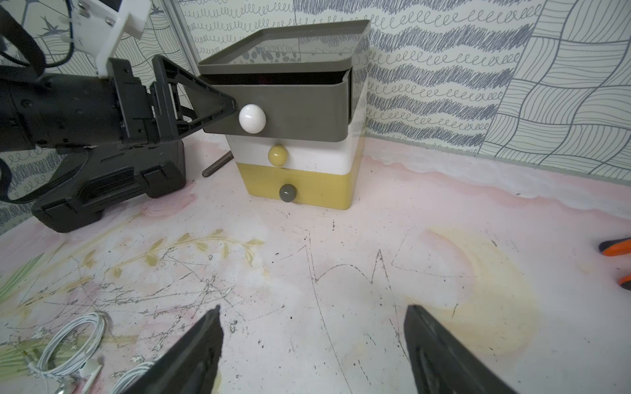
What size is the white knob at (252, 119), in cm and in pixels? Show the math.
Real size ≈ 3.3 cm
Endpoints: (238, 119), (266, 119)
Size in the image = 266 − 238 = 28 px
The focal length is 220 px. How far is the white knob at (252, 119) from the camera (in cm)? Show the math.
Distance = focal length × real size ÷ size in the image = 220 × 3.3 ÷ 28 = 25.9 cm
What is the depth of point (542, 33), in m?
0.320
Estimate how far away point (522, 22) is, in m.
0.322
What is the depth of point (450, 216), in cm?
34.1
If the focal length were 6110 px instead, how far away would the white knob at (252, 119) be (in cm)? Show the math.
Distance = focal length × real size ÷ size in the image = 6110 × 3.3 ÷ 28 = 720.1 cm
